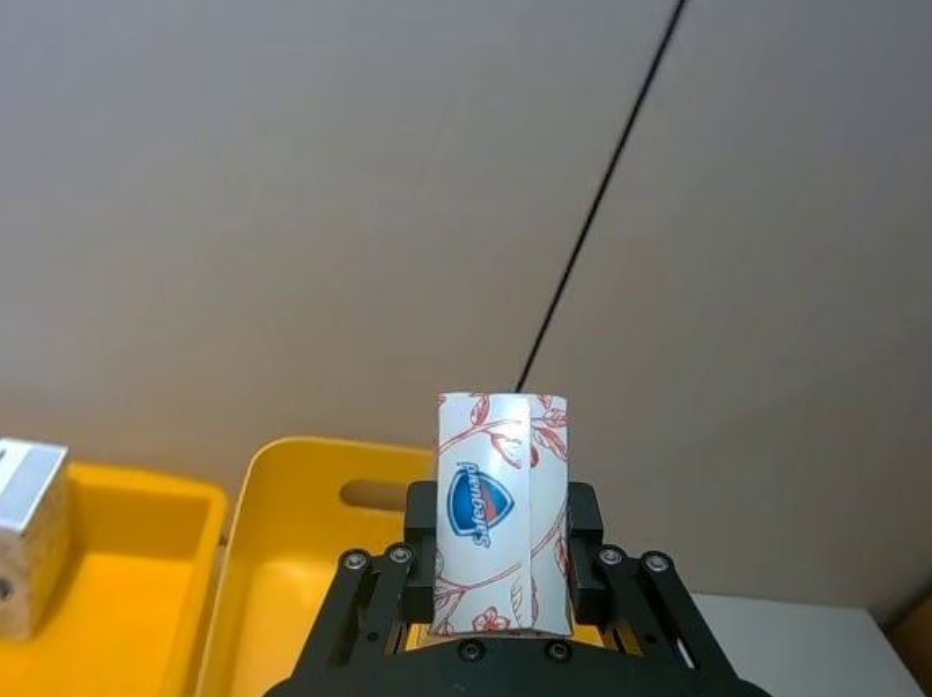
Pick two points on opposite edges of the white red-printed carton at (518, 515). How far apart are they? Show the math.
Real size: about 3.2 cm
Endpoints: (436, 515), (566, 515)
Apparent size = 566 - 436 = 130 px
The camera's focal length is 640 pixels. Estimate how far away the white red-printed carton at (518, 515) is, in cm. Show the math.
Depth = focal length * real size / apparent size = 640 * 3.2 / 130 = 15.8 cm
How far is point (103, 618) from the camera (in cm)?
39.5
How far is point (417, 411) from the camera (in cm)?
41.4
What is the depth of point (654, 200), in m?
0.340
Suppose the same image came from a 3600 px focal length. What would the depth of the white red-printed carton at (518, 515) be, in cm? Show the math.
Depth = focal length * real size / apparent size = 3600 * 3.2 / 130 = 88.6 cm
